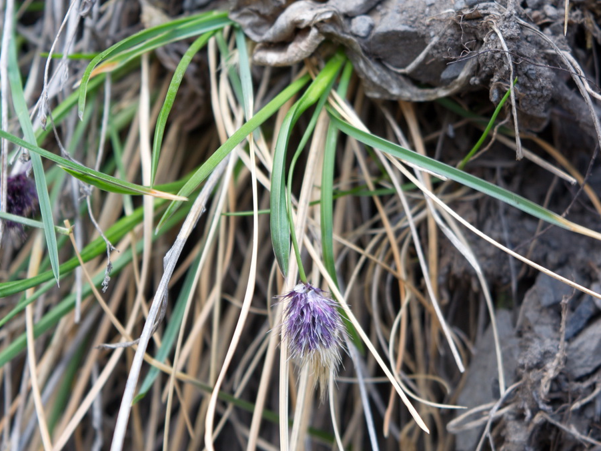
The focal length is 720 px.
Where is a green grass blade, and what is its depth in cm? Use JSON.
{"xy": [35, 161], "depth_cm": 15.0}
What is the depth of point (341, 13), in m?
0.163
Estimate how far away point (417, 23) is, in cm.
15.9
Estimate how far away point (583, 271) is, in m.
0.172
